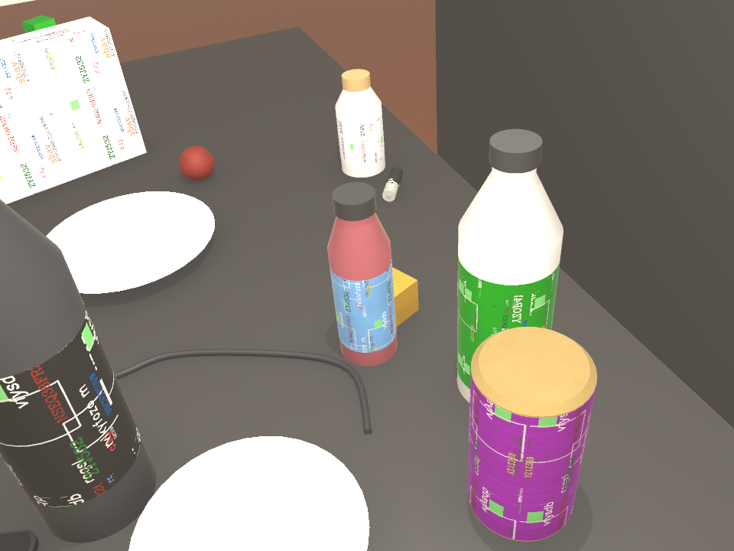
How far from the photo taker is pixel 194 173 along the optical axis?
30.54 inches

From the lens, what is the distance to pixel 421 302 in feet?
1.97

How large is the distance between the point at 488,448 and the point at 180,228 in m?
0.45

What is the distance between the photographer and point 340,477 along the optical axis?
0.43 metres

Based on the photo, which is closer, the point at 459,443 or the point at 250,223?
the point at 459,443

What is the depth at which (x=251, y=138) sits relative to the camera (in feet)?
2.87

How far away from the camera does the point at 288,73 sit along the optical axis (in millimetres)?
1039

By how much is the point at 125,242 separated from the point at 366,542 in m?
0.44

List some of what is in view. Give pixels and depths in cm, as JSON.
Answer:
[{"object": "bottle", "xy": [362, 277], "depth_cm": 48.8}]

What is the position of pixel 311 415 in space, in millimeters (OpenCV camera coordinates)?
(-41, 103, 508)

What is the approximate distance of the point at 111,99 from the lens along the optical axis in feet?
2.65

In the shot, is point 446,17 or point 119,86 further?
point 446,17

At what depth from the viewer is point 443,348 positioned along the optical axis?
1.813 ft

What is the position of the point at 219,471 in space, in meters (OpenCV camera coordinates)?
(-0.097, 0.129, 0.451)

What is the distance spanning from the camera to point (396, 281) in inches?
22.55

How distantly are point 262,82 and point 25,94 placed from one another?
0.36 metres

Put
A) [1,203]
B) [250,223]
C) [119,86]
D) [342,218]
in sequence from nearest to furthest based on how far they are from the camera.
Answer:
[1,203] < [342,218] < [250,223] < [119,86]

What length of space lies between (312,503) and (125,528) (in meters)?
0.12
